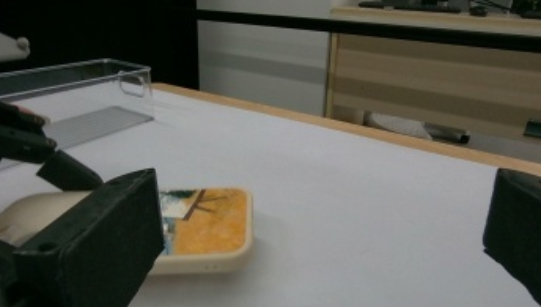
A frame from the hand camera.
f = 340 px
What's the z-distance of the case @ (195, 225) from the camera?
Roughly 21.8 cm.
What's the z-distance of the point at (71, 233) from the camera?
Roughly 6.3 cm.
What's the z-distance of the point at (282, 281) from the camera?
Roughly 22.8 cm.
